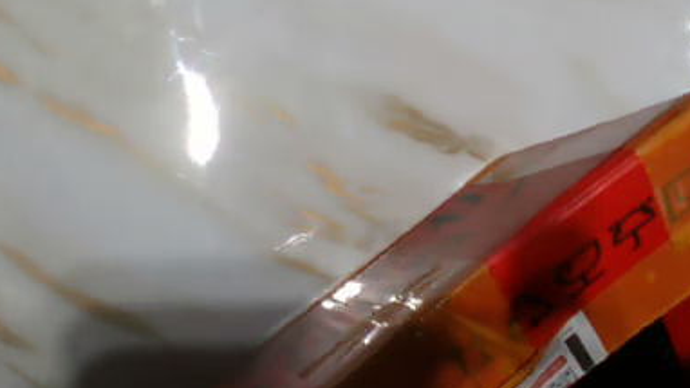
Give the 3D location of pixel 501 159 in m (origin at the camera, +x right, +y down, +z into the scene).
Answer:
(0.065, -0.014, 0.342)

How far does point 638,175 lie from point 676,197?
12mm

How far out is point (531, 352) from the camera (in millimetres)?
197

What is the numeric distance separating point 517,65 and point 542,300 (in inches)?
6.86

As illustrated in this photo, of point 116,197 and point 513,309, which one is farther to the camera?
point 116,197

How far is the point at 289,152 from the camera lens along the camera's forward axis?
32.9 cm

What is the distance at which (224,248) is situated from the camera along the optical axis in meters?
0.323

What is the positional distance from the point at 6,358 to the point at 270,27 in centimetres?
16.4

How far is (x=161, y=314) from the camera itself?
0.317 m

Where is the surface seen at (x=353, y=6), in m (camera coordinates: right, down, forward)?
(0.003, -0.076, 0.336)

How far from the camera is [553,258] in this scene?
0.198 metres

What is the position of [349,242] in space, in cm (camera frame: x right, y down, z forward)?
(0.2, 2.0, 33.4)

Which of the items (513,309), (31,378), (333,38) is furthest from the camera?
(333,38)

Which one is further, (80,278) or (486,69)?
(486,69)

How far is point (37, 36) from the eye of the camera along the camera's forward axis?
12.15 inches

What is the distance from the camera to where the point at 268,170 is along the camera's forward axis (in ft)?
1.073

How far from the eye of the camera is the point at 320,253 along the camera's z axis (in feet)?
1.086

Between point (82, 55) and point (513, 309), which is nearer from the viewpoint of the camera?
point (513, 309)

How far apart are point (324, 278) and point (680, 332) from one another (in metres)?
0.139

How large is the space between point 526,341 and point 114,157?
0.184m

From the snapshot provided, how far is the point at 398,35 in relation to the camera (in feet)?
1.115

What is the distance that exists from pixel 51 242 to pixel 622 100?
0.804ft

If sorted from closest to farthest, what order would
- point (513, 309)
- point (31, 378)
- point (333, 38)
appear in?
1. point (513, 309)
2. point (31, 378)
3. point (333, 38)
